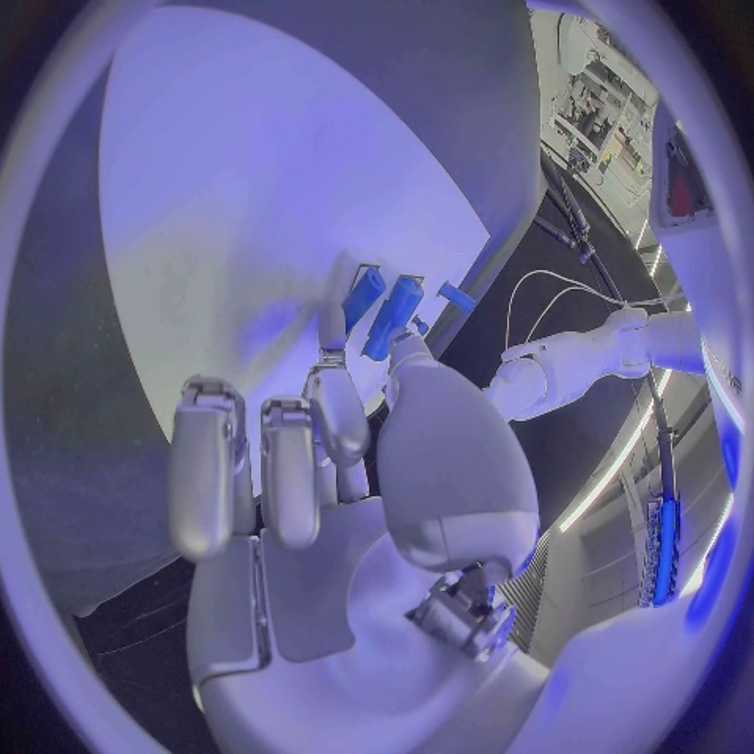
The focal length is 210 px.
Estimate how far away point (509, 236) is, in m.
0.366
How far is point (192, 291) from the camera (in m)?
0.066
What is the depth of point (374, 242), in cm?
12.4
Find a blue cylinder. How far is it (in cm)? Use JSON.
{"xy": [407, 291], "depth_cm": 14.2}
